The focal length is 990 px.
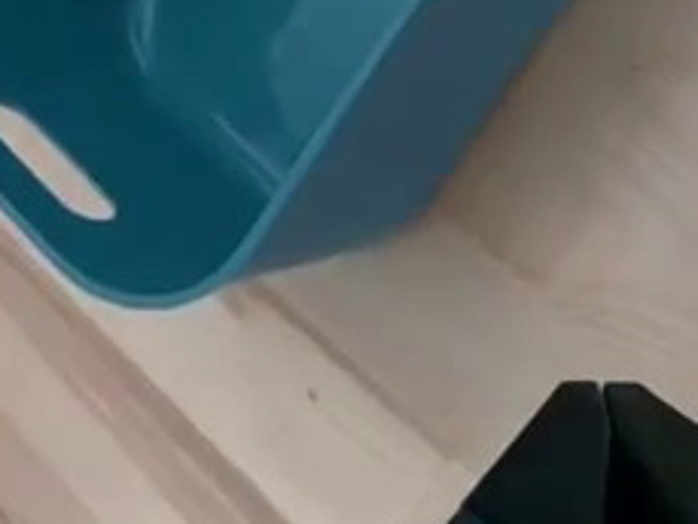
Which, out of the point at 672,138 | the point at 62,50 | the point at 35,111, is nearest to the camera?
the point at 672,138

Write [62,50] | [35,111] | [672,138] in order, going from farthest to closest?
[62,50]
[35,111]
[672,138]

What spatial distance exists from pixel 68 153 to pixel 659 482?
0.656 feet

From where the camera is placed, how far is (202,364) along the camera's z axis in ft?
0.967

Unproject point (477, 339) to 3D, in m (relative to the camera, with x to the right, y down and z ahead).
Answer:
(0.033, 0.020, 0.249)

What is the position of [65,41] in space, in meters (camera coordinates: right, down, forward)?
(-0.076, -0.061, 0.285)

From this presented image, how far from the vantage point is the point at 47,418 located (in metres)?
0.326

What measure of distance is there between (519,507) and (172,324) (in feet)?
0.781

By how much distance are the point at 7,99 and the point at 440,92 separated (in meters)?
0.111

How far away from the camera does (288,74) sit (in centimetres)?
27.8

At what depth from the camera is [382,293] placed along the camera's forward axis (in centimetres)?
26.4

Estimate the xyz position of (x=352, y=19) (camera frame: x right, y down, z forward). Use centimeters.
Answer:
(0.2, -6.5, 26.7)

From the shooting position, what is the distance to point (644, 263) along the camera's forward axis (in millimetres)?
226

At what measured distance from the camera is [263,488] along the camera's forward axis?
283 millimetres

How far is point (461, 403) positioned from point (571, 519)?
0.597ft

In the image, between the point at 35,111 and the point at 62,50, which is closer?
the point at 35,111

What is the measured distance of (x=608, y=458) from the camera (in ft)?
0.267

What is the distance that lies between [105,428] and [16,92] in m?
0.108

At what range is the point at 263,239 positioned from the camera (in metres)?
0.188

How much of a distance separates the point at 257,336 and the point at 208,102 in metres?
0.069

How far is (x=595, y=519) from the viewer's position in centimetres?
7.0
